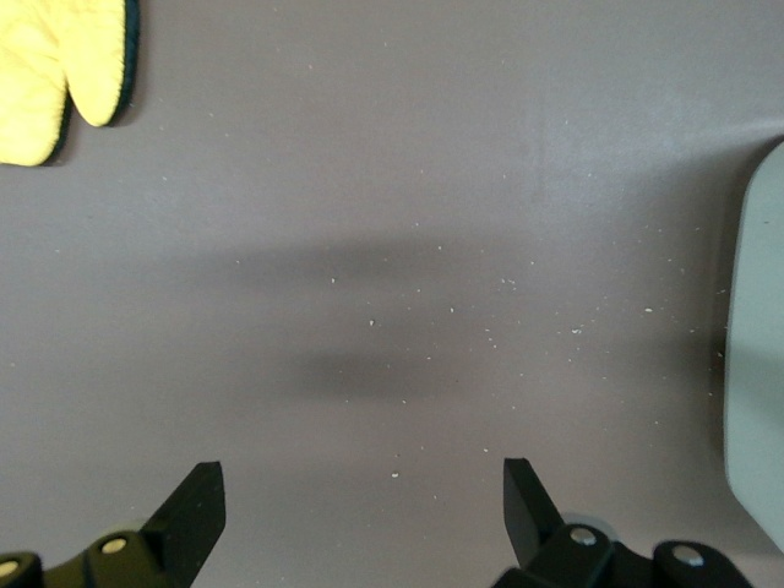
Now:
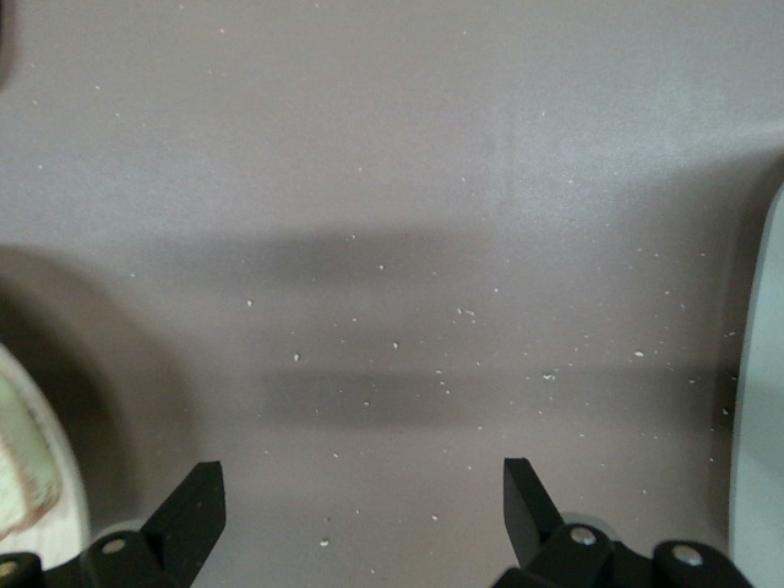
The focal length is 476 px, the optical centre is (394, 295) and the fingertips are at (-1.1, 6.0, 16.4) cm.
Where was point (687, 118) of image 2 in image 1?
[681, 121]
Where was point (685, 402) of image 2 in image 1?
[687, 348]
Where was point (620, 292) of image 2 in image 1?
[631, 260]
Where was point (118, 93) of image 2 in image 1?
[227, 118]
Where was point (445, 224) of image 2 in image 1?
[490, 212]
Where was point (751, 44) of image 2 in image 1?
[729, 62]
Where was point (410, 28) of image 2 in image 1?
[460, 59]
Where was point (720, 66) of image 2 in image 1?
[706, 80]
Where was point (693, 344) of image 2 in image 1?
[692, 300]
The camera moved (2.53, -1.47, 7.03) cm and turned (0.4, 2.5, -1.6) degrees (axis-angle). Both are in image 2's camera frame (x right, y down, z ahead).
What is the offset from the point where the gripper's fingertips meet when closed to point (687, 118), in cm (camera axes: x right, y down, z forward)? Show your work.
Match in image 1: (681, 121)
Lens distortion: small
With the camera's turn undone = (681, 121) rotated by (-0.4, -2.5, 1.6) degrees = (657, 137)
Disparity in x = 657 - 687 = -30 px
Pixels from centre = 657 - 394 = 263 px
Depth = (focal length * move right - pixels from centre * move ahead) / disparity = (476 * 2.53 - 263 * 7.03) / (-30) = (1204.28 - 1848.89) / (-30) = -644.61 / (-30) = 21.5 cm
Right of the camera ~ 13.4 cm
Down from the camera ~ -8.1 cm
From the fingertips = (right, down, depth) - fingertips = (13.4, -8.1, 21.5) - (-1.1, 6.0, 16.4) = (14.5, -14.1, 5.1) cm
Between the fingers? no
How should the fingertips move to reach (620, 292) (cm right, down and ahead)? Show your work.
Match in image 1: (631, 260)
Lens distortion: small
With the camera's turn undone = (631, 260) rotated by (-0.4, -2.5, 1.6) degrees = (606, 270)
Disparity in y = 270 - 292 = -22 px
Pixels from centre = 270 - 295 = -25 px
Depth = (focal length * move down - pixels from centre * move ahead) / disparity = (476 * (-1.47) - (-25) * 7.03) / (-22) = (-699.72 - (-175.75)) / (-22) = -523.97 / (-22) = 23.8 cm
Right of the camera = (x - centre x) * depth / focal length = (620 - 394) * 23.8 / 476 = 11.3 cm
Down from the camera = (y - centre y) * depth / focal length = (292 - 295) * 23.8 / 476 = -0.2 cm
From the fingertips = (right, down, depth) - fingertips = (11.3, -0.2, 23.8) - (-1.1, 6.0, 16.4) = (12.4, -6.2, 7.4) cm
Between the fingers? no
